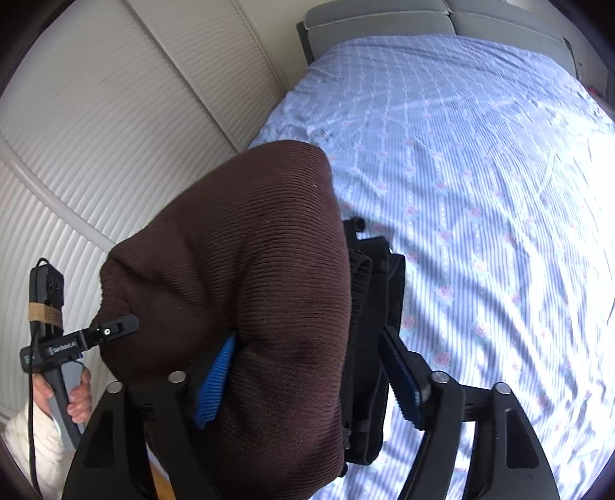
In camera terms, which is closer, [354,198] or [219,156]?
[354,198]

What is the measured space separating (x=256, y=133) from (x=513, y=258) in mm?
1674

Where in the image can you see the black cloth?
[368, 346]

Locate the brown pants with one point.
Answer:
(238, 277)

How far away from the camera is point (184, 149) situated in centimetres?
102.1

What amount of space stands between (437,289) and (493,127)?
1.436 feet

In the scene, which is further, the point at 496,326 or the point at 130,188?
the point at 130,188

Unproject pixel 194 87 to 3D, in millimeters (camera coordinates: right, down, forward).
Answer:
(-654, -989, 941)

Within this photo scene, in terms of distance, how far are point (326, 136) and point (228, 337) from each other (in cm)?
59.0

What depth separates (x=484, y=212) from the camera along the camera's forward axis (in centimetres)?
30.5

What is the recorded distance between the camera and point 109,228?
73.3 cm

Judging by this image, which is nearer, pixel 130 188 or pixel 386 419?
pixel 386 419

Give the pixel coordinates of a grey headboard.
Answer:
[384,15]

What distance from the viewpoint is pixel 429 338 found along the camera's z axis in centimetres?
27.0

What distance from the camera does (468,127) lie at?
15.34 inches

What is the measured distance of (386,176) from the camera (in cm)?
41.1

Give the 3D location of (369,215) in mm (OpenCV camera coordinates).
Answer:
(97, -83, 386)

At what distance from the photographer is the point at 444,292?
11.25 inches

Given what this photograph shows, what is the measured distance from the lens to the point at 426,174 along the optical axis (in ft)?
1.240

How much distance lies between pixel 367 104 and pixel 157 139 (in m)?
0.966
